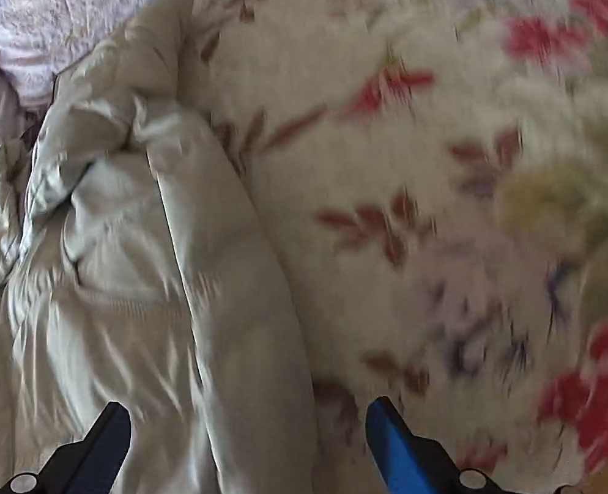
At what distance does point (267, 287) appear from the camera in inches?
5.56

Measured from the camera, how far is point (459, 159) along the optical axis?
0.141 meters

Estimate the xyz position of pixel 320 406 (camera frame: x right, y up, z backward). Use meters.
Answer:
(0.007, -0.062, -0.137)

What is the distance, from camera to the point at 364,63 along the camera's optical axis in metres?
0.177

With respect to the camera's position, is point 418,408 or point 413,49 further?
point 413,49

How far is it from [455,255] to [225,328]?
0.284ft

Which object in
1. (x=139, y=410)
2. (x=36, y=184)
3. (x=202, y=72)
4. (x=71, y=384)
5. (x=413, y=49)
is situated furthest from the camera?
(x=202, y=72)

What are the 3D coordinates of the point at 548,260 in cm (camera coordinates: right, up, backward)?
(8.7, -0.1, -11.4)

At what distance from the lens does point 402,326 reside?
0.133 m

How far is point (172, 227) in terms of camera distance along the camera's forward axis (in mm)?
142

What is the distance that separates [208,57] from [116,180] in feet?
0.441

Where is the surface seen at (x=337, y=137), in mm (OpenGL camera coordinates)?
(17, 51, -170)

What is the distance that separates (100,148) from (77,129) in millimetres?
21

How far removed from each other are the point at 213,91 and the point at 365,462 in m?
0.227

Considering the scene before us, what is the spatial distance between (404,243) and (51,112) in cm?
25.7

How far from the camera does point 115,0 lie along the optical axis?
33.0 centimetres

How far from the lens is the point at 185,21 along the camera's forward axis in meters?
0.264

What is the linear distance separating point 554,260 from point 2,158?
0.440 m

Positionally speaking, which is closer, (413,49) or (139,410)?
(139,410)

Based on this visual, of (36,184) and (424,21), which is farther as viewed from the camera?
(36,184)

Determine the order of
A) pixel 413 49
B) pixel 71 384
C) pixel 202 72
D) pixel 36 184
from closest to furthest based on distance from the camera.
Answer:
pixel 71 384
pixel 413 49
pixel 36 184
pixel 202 72

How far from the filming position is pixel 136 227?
153 mm

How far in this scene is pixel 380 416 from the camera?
98mm
